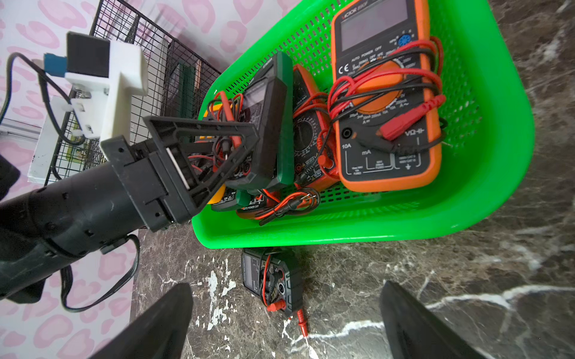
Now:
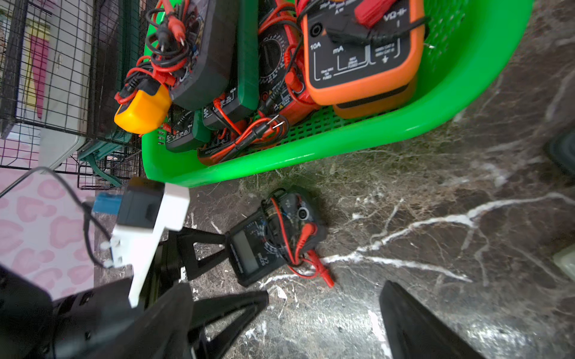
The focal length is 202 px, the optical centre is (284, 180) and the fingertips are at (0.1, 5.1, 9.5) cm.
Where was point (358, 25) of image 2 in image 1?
[383, 139]
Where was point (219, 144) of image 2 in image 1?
[256, 202]
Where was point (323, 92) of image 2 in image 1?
[354, 184]
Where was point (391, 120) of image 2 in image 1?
[419, 219]
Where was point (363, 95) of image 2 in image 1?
[389, 190]
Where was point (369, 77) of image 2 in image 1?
[394, 178]
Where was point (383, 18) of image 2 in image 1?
[404, 133]
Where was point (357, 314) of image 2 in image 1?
out of view
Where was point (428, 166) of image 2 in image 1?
[457, 241]
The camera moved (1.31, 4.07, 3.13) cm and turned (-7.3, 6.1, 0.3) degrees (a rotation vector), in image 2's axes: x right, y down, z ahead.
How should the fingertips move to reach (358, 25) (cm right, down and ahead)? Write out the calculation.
Match in image 1: (383, 139)
Lens distortion: small
Corrected for the turn = (383, 139) rotated by (7.3, -6.1, -0.3) degrees = (360, 113)
Shift in y = 113 - 25 = 88 px
Pixels from centre = 113 - 180 = -67 px
Depth = (focal length * move down - pixels from centre * move ahead) / shift = (202 * 4.07 - (-67) * 3.13) / 88 = (822.14 - (-209.71)) / 88 = 1031.85 / 88 = 11.7 cm
Right of the camera ≈ 4.3 cm
Down from the camera ≈ -8.4 cm
From the fingertips = (right, down, depth) - fingertips = (4.3, -8.4, 11.7) - (0.1, 5.1, 9.5) = (4.2, -13.5, 2.2) cm
Between the fingers? no
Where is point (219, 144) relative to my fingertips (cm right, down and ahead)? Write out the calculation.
Match in image 1: (256, 202)
Lens distortion: small, but non-square pixels can throw off triangulation
Estimated depth ≈ 28.5 cm
Right of the camera ≈ -9.3 cm
Down from the camera ≈ -4.7 cm
From the fingertips = (right, down, depth) - fingertips = (-9.3, -4.7, 28.5) - (0.1, 5.1, 9.5) = (-9.4, -9.8, 19.0) cm
Between the fingers? no
